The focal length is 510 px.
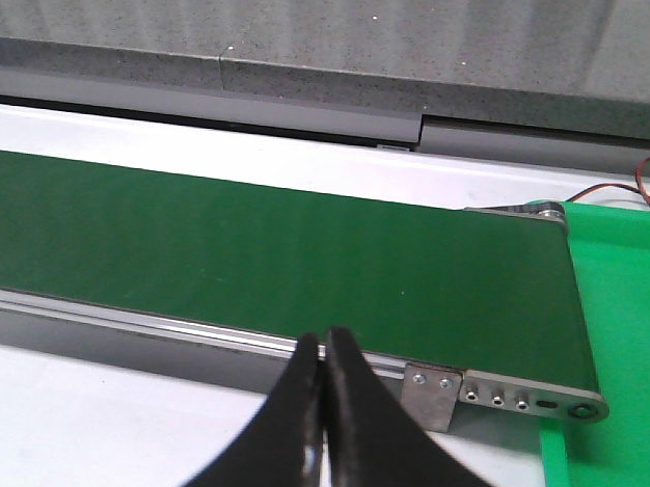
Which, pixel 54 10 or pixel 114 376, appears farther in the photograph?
pixel 54 10

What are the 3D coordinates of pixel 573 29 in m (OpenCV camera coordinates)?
(0.301, -0.259, 0.621)

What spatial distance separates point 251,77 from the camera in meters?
0.55

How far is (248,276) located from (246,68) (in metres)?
0.28

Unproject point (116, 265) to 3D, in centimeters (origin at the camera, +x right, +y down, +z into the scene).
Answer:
(-14.7, 1.5, 36.3)

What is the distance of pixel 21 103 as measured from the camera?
65.7 centimetres

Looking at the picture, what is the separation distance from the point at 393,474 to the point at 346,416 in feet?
0.05

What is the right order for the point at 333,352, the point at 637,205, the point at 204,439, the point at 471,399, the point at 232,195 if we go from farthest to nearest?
1. the point at 637,205
2. the point at 232,195
3. the point at 204,439
4. the point at 471,399
5. the point at 333,352

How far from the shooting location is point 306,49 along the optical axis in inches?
22.28

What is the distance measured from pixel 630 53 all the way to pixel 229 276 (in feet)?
1.69

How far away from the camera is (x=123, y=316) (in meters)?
0.34

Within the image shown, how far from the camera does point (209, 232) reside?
0.39 m

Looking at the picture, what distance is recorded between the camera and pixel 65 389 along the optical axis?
0.37 meters

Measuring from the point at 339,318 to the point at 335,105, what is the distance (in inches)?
12.00

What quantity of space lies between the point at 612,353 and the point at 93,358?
0.39m

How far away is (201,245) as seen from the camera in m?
0.38

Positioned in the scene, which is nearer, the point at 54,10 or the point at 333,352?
the point at 333,352

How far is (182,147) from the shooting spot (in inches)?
23.24

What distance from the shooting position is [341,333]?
0.11 m

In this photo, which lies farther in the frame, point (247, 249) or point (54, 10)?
point (54, 10)

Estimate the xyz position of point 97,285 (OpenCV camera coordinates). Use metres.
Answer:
(-0.155, 0.028, 0.349)

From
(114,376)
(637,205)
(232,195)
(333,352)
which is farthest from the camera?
(637,205)

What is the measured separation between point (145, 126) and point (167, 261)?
1.044 feet
